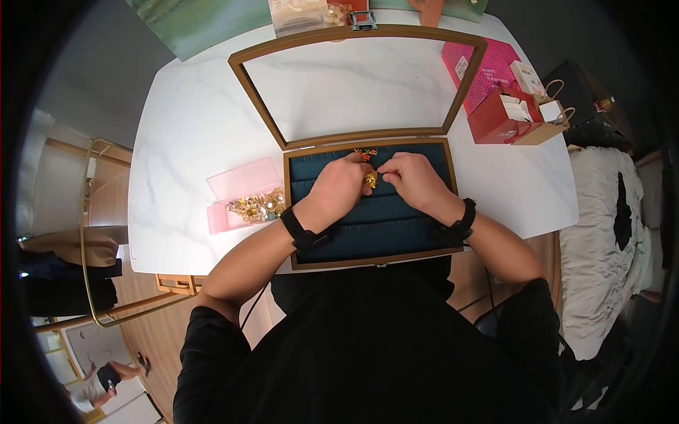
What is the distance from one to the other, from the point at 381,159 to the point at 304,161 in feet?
0.520

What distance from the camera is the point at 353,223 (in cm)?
42.2

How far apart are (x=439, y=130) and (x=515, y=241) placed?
271 mm

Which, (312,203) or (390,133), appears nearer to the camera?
(312,203)

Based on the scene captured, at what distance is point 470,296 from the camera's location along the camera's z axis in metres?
1.019

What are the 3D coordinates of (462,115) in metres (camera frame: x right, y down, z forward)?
(0.287, -0.258, 0.439)

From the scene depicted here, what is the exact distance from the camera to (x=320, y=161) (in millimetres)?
437

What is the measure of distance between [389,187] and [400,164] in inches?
3.14

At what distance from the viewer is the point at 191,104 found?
0.500 metres

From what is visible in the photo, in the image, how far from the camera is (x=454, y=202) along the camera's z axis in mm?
315

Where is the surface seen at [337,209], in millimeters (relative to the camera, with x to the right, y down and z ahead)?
(-14, -14, 335)

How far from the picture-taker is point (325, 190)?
335 mm

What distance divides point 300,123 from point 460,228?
408 millimetres

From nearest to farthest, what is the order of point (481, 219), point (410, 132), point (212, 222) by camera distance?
point (481, 219) → point (410, 132) → point (212, 222)

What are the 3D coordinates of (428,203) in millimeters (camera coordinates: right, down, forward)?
(130, -25, 327)

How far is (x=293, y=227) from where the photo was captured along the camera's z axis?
12.64 inches

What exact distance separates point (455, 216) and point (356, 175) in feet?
0.558

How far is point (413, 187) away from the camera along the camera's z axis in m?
0.335

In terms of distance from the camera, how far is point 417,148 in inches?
16.85

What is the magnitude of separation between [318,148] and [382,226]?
0.204 meters

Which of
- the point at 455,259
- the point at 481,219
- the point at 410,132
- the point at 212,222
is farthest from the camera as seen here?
the point at 455,259

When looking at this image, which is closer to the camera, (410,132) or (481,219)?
(481,219)

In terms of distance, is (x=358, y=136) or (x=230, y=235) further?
(x=230, y=235)
